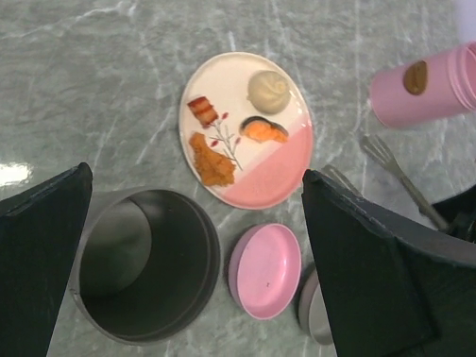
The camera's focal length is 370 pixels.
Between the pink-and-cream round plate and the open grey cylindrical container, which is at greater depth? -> pink-and-cream round plate
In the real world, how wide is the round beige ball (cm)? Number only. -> 5.7
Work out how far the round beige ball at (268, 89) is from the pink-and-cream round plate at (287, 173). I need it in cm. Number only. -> 12.0
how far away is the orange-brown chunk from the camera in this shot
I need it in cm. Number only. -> 41.8
